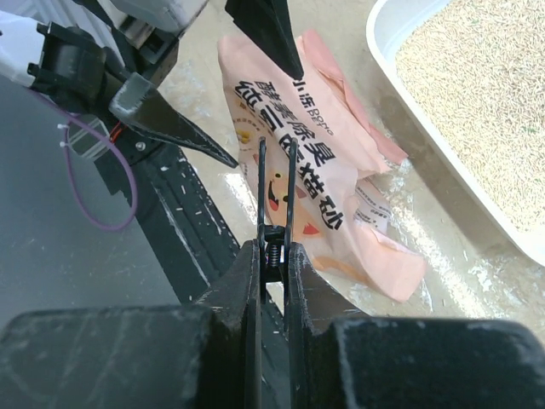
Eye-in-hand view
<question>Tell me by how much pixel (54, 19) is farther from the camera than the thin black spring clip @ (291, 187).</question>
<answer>41.3 cm</answer>
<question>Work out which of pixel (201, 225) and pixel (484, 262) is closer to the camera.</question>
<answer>pixel (484, 262)</answer>
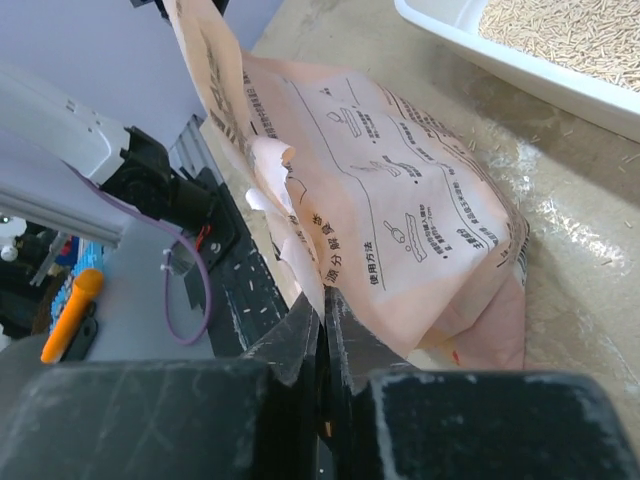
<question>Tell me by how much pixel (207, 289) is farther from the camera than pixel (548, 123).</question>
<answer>21.5 cm</answer>
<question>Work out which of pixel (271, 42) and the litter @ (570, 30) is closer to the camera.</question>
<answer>the litter @ (570, 30)</answer>
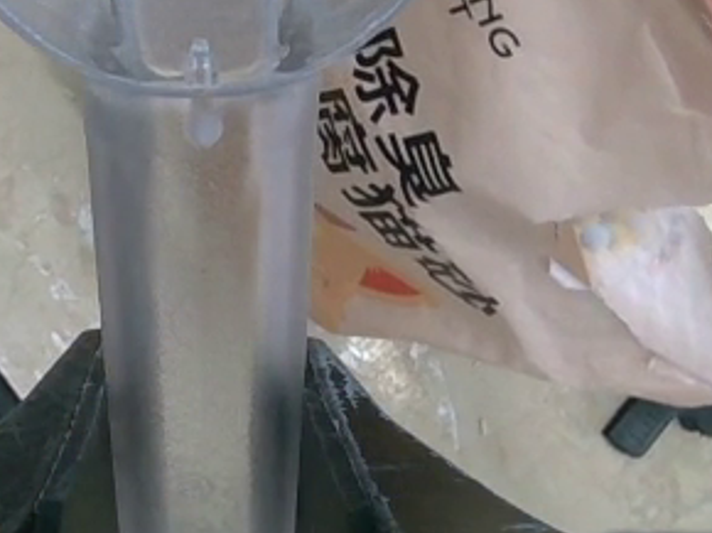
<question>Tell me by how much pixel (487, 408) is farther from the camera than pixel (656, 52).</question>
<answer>30.3 cm</answer>
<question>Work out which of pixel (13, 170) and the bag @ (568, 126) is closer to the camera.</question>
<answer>the bag @ (568, 126)</answer>
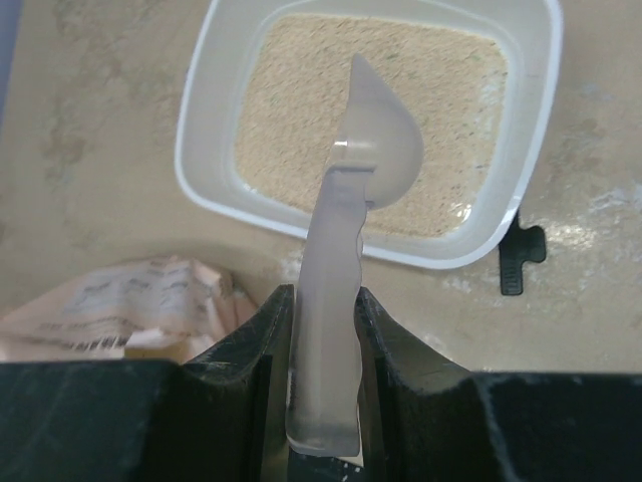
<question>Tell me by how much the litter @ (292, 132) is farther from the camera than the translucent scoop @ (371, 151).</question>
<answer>29.0 cm</answer>
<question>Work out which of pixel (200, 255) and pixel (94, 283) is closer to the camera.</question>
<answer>pixel (94, 283)</answer>
